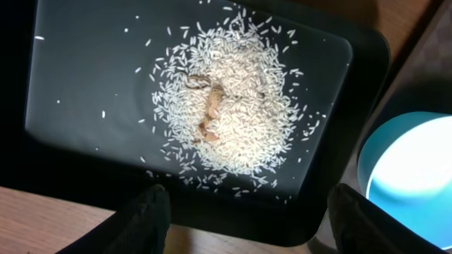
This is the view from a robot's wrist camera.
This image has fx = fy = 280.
the black tray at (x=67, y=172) left-right offset relative to the gripper:
Left by 15 cm
left/right shift for the light-blue bowl at (x=437, y=164):
Right by 18 cm
